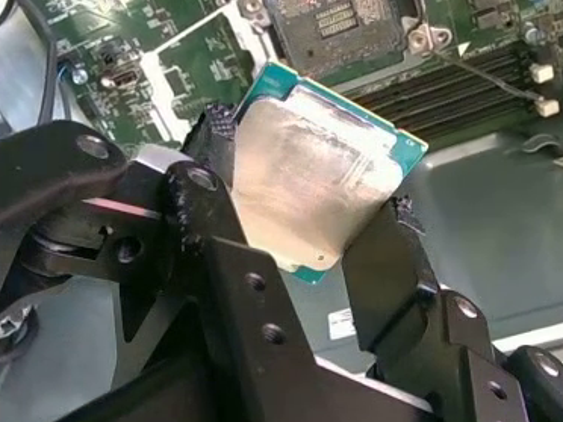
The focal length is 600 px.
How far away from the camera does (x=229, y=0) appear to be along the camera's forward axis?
293 millimetres

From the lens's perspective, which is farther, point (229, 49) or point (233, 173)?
point (229, 49)

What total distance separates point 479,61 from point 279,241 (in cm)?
20.3

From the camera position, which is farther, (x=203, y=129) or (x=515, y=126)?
(x=515, y=126)

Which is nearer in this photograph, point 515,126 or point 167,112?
point 167,112

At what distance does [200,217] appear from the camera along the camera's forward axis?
0.335 feet

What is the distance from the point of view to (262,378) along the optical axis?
0.070m

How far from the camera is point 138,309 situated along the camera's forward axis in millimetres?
106

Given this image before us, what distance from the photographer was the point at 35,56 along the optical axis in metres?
0.322

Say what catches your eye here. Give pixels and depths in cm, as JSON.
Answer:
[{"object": "thin metal rod", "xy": [498, 83], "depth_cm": 31.6}, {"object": "cpu", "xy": [311, 185], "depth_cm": 14.7}]

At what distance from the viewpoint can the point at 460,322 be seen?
4.46 inches

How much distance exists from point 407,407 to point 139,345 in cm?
4.4

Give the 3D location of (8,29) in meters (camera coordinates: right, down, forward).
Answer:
(-0.144, -0.096, 0.313)

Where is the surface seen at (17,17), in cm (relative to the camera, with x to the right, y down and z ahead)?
(-13.8, -10.1, 30.9)

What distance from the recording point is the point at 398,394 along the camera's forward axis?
0.093 metres

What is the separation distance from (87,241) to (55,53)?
0.214 metres

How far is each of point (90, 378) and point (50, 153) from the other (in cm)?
22.6

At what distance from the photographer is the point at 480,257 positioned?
0.270 meters
